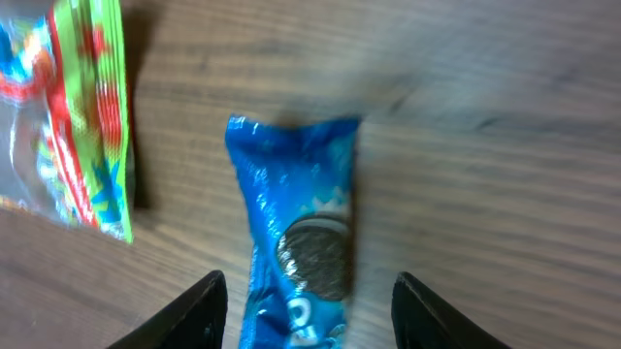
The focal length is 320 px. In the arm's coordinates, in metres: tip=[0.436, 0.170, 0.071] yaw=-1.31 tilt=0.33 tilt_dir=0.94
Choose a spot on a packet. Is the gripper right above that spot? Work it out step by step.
Packet: at (294, 163)
Where the gripper would land: (330, 233)
Gap right in the picture ≈ -0.016 m
Gap up in the picture ≈ 0.031 m
Picture right, in the arm's axes = (cos(yaw), sin(yaw)) = (cos(-1.31), sin(-1.31)) = (0.258, -0.966)
Picture up, in the arm's axes = (-sin(yaw), cos(yaw)) = (0.966, 0.258)
Move = gap right · picture right + gap up · picture up = -0.016 · (0.258, -0.966) + 0.031 · (0.966, 0.258) = (0.026, 0.023) m
Target = tip + move = (0.436, 0.170) + (0.026, 0.023) = (0.462, 0.193) m
Distance to move = √(0.026² + 0.023²) = 0.035 m
Lined up (within 0.02 m)? 0.035 ≥ 0.02, so no
